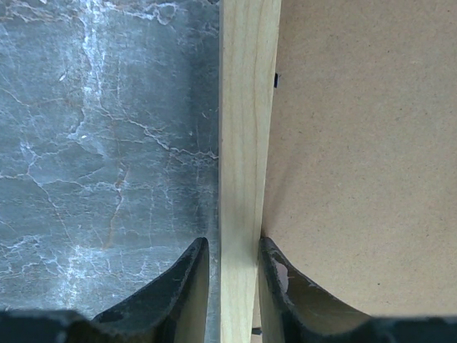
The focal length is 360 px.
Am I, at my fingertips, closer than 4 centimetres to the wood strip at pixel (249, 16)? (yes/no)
No.

